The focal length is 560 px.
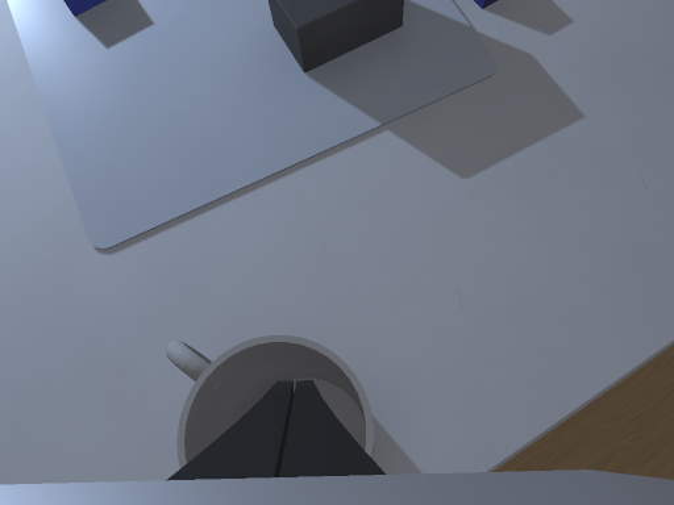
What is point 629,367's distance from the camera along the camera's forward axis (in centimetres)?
33.1

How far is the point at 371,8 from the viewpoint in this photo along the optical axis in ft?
1.291

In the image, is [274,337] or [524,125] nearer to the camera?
[274,337]

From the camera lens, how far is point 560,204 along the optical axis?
1.215 ft

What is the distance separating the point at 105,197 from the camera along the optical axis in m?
0.391

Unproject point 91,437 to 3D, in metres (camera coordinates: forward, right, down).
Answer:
(0.336, -0.148, 0.111)

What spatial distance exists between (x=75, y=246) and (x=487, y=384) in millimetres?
285

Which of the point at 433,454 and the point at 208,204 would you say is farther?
the point at 208,204

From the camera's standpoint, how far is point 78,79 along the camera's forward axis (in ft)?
1.408

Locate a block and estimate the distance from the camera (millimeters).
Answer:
(332, 26), 389 millimeters

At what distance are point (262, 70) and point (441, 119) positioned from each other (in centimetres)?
13.9

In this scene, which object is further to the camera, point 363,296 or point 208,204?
point 208,204

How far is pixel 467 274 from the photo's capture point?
35.7cm

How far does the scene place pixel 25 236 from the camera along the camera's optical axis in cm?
38.6

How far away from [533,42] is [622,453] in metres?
0.804

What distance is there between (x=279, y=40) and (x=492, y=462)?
333mm

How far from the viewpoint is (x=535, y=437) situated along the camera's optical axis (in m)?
0.321

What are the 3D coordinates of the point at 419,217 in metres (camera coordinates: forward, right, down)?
(0.373, 0.055, -0.023)
